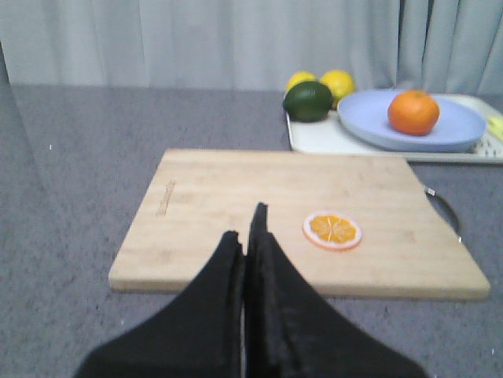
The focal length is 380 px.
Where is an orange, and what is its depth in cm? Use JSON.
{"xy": [413, 110], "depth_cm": 58.4}
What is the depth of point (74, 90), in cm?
80.7
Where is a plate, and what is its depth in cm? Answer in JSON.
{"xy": [362, 110], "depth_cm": 69.4}
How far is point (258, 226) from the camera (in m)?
0.119
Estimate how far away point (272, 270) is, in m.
0.092
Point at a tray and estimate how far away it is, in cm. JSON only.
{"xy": [324, 137], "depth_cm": 63.2}
